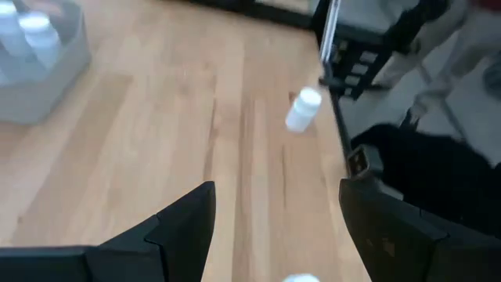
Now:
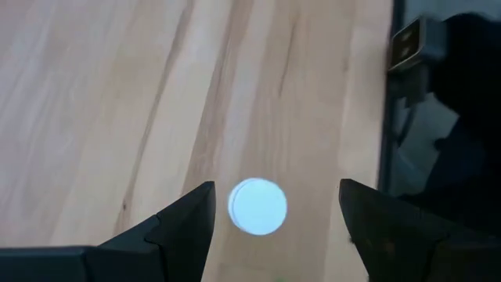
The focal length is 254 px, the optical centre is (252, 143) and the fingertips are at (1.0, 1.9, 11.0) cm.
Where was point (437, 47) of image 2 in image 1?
[378, 165]
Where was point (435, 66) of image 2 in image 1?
[381, 175]
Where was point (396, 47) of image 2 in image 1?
[352, 164]
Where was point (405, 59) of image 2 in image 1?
[361, 173]
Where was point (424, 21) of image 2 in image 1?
[365, 150]
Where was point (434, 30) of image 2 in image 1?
[373, 155]
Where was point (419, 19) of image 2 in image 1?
[362, 149]
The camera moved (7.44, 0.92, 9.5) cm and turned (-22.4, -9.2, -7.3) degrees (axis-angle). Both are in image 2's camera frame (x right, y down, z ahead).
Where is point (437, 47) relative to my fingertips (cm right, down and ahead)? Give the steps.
Match in image 1: (378, 165)
Lens distortion: small
Without the rotation = (378, 165) rotated by (22.4, 9.2, 7.3) degrees = (442, 82)
Disparity in y = 82 - 47 = 35 px
Pixels from centre = 82 - 143 = -61 px
Depth = (focal length * move down - pixels from centre * move ahead) / disparity = (254 * 0.92 - (-61) * 9.5) / 35 = (233.68 - (-579.5)) / 35 = 813.18 / 35 = 23.2 cm
Right of the camera ~ 17.1 cm
Down from the camera ~ -8.9 cm
Offset = (right, down, depth) - fingertips = (17.1, -8.9, 23.2) - (1.0, 1.9, 11.0) = (16.1, -10.8, 12.2) cm
If I closed now, would that point be between the fingertips? no
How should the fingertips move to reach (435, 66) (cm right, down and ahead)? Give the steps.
Match in image 1: (381, 175)
Lens distortion: small, but the point shifts too little to triangulate reliably
Depth by eye ~ 24.1 cm
Right of the camera ~ 17.6 cm
Down from the camera ~ -7.4 cm
Offset = (right, down, depth) - fingertips = (17.6, -7.4, 24.1) - (1.0, 1.9, 11.0) = (16.6, -9.3, 13.1) cm
If I closed now, would that point be between the fingertips? no
